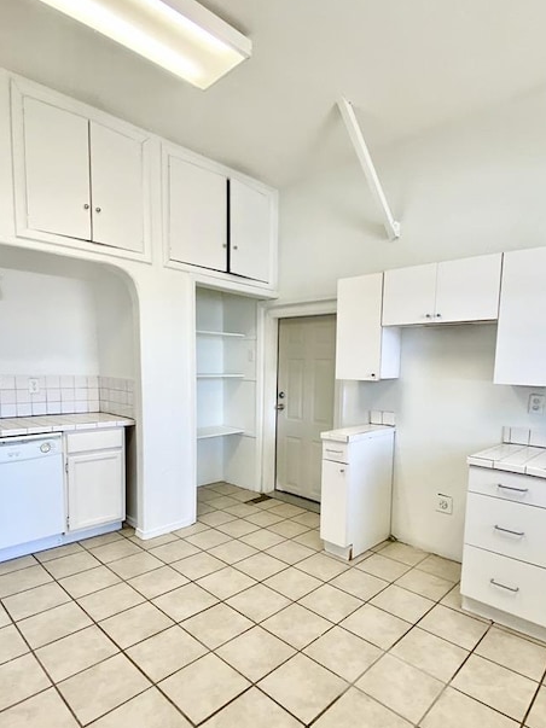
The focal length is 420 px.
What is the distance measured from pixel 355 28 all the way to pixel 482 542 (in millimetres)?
2696

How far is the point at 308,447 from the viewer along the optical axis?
409 cm

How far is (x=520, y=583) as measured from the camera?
2.04m

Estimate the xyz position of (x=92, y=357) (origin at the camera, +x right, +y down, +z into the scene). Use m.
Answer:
(-1.62, -0.02, 3.85)

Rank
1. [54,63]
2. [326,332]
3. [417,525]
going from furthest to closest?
[326,332]
[417,525]
[54,63]

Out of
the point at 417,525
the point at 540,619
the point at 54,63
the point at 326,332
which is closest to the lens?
the point at 540,619

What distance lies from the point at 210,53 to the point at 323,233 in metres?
1.74

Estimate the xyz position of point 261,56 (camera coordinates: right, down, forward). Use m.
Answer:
(-0.05, -1.57, 2.37)

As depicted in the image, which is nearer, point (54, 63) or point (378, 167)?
point (54, 63)

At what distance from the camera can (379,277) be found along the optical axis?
297cm

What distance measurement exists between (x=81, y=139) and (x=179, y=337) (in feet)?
4.54

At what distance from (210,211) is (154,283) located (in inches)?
32.1

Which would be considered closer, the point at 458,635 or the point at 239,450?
the point at 458,635

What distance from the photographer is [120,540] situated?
10.4 feet

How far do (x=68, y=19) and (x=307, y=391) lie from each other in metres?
2.97

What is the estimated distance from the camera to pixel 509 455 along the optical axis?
89.5 inches

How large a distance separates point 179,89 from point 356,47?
1.04 meters

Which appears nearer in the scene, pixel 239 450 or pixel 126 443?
pixel 126 443

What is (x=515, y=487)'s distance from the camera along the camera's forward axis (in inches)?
82.0

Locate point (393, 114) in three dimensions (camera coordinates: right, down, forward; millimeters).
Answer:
(777, -1567, 2849)

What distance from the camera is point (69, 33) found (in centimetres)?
228

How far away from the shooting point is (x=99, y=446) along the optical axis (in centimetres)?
318

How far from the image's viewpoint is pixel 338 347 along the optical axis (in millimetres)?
3164
